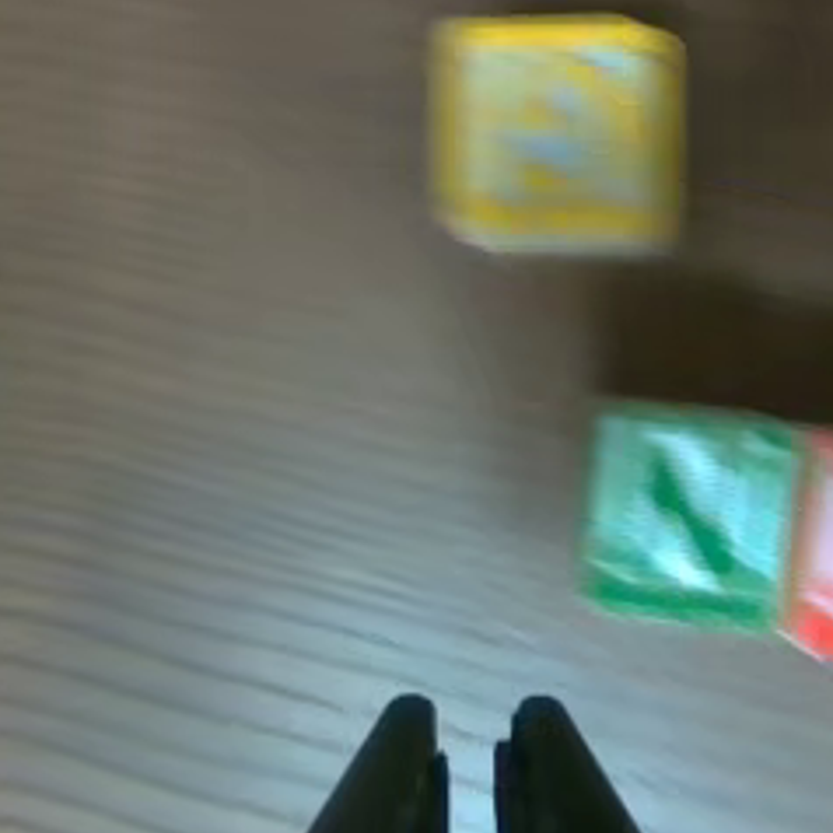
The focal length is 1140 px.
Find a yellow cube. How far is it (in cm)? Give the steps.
Pixel: (561, 82)
Edges: (558, 19), (558, 250)
Apparent size = 250 − 19 = 231 px
Actual size ≈ 3.3 cm
Distance = focal length × actual size / apparent size = 1140 × 3.3 / 231 = 16.3 cm
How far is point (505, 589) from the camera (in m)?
0.194
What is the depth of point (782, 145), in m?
0.190
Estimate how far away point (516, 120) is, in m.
0.164
